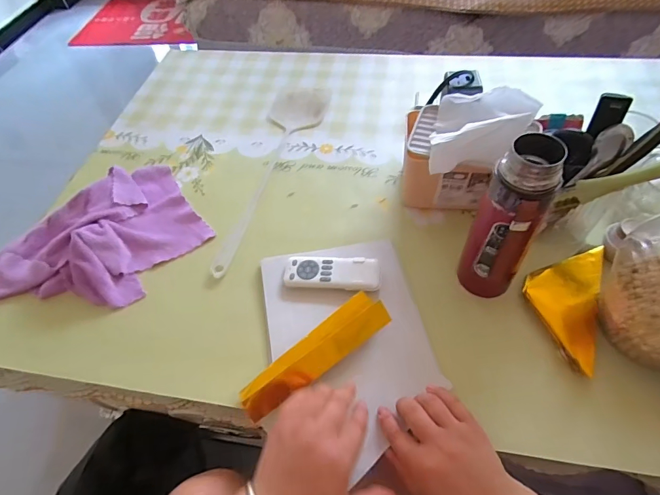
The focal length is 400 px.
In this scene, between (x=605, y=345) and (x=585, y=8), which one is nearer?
(x=605, y=345)

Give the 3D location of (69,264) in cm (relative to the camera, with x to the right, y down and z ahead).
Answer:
(-36.3, 2.4, 55.9)

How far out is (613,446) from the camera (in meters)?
0.402

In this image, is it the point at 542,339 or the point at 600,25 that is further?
the point at 600,25

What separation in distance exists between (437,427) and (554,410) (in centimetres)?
16.1

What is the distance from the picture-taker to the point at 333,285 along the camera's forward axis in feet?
1.713

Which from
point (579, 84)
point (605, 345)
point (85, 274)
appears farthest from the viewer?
point (579, 84)

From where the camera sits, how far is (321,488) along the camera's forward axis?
320mm

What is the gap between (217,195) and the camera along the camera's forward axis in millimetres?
665

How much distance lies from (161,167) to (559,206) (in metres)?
0.618

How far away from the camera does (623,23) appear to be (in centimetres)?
109.5

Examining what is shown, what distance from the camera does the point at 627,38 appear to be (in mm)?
1111

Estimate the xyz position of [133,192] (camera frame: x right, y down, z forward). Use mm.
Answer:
(-315, -87, 641)

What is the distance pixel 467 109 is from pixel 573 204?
19.1cm

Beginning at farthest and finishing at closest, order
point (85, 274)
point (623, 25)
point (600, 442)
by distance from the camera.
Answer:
point (623, 25), point (85, 274), point (600, 442)

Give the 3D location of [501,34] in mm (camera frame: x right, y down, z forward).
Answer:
(516, -640, 1203)

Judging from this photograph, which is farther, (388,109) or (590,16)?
(590,16)

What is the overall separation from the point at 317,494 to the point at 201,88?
31.86 inches

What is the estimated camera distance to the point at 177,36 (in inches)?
91.97

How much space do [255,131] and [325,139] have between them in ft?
0.459

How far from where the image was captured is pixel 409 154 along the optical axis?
552mm

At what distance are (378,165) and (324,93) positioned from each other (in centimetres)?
23.9

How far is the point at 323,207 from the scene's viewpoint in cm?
63.6
